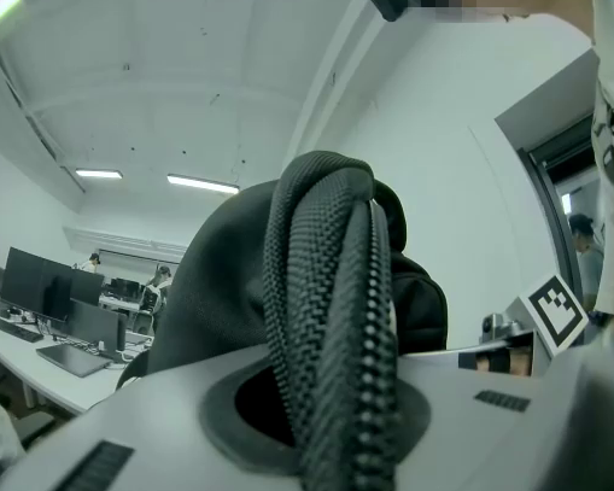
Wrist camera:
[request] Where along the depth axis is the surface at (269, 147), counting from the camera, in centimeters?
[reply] The depth is 245.8 centimeters.
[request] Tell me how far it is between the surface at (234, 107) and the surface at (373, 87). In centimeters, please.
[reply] They're about 158.3 centimeters apart.
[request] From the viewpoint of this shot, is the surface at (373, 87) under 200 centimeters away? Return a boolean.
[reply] true
